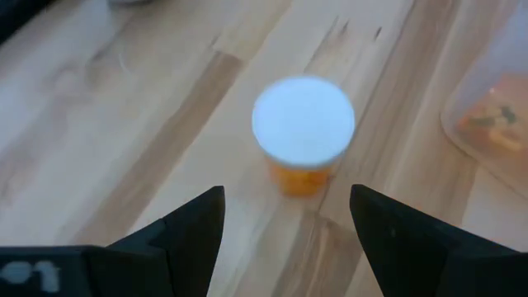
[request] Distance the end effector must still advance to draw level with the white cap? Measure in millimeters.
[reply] 26
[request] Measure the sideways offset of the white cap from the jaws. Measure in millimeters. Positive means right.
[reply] +7
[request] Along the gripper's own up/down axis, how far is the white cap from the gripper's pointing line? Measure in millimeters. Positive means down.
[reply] -31
